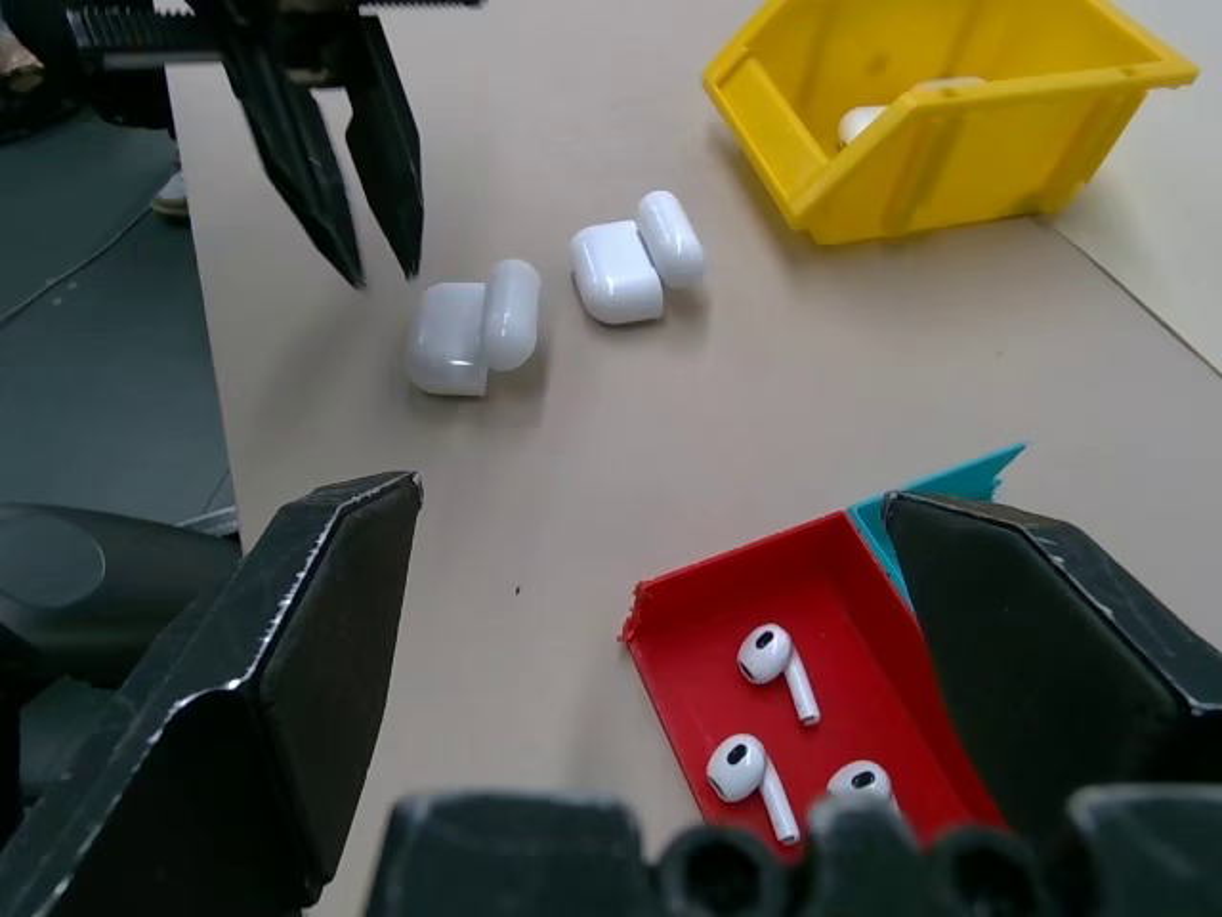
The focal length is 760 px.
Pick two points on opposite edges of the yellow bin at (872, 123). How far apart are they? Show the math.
True size ~ 17.7 cm
Edges: (726, 123), (1129, 123)
Size in the image = 1129 - 726 = 403 px
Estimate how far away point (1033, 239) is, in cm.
36.0
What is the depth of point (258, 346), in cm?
29.2
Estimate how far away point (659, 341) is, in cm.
30.9
